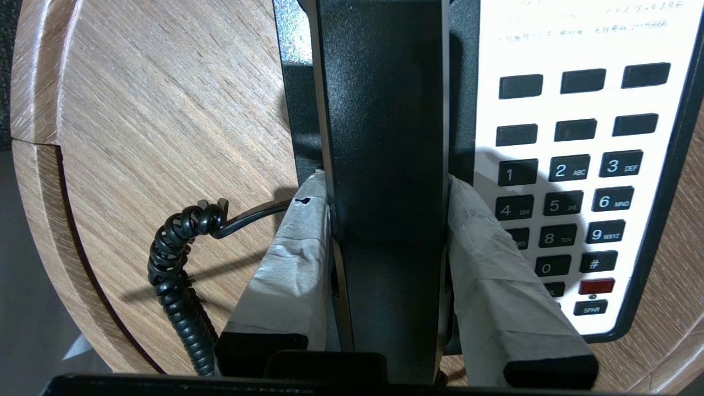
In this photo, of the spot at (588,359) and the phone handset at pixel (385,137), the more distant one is the phone handset at pixel (385,137).
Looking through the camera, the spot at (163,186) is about 0.197 metres away.
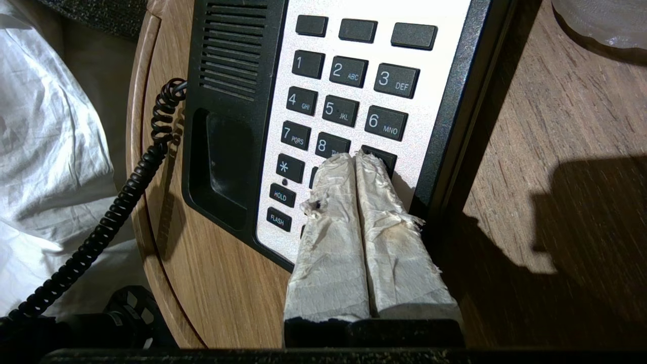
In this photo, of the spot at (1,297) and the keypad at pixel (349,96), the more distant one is the spot at (1,297).
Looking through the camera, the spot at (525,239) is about 0.127 metres away.
